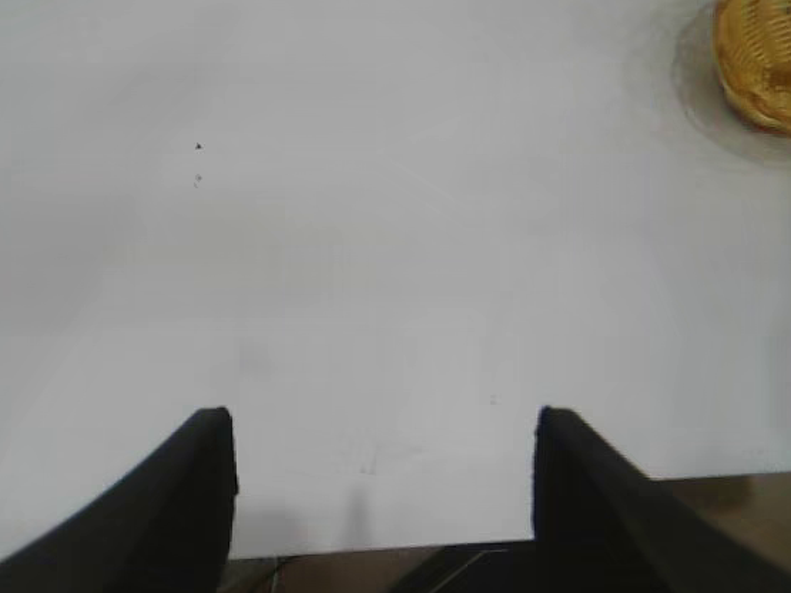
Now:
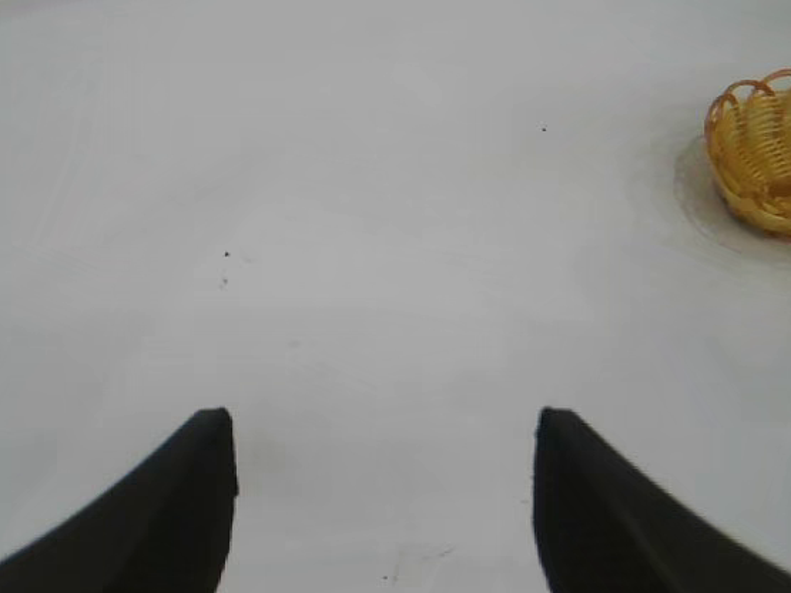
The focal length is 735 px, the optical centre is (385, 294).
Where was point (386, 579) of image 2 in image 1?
[365, 472]
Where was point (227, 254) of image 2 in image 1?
[199, 146]
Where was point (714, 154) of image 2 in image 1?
[719, 44]
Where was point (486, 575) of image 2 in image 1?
[455, 469]
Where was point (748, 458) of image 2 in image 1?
[705, 363]
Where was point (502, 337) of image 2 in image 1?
[482, 238]
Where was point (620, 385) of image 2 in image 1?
[593, 290]
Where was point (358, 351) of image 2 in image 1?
[340, 252]
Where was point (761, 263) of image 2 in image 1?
[750, 158]
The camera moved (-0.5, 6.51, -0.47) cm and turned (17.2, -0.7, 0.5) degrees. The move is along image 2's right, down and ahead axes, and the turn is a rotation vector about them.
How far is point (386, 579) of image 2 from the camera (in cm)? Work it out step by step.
In image 1: (365, 472)
Lens distortion: small
Corrected for the turn = (365, 472) rotated by (-17.2, 0.7, -0.5) degrees = (375, 732)
Disparity in y = 732 - 579 = 153 px
Pixels from centre = 732 - 294 = 438 px
Depth = (focal length · move down - pixels from centre · move ahead) / disparity = (735 · 6.51 - 438 · (-0.47)) / 153 = (4784.85 - (-205.86)) / 153 = 4990.71 / 153 = 32.6 cm
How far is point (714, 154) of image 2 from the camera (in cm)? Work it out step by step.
In image 1: (719, 44)
Lens distortion: small
Corrected for the turn = (719, 44) rotated by (-17.2, 0.7, -0.5) degrees = (710, 270)
Disparity in y = 270 - 154 = 116 px
Pixels from centre = 270 - 294 = -24 px
Depth = (focal length · move down - pixels from centre · move ahead) / disparity = (735 · 6.51 - (-24) · (-0.47)) / 116 = (4784.85 - 11.28) / 116 = 4773.57 / 116 = 41.2 cm
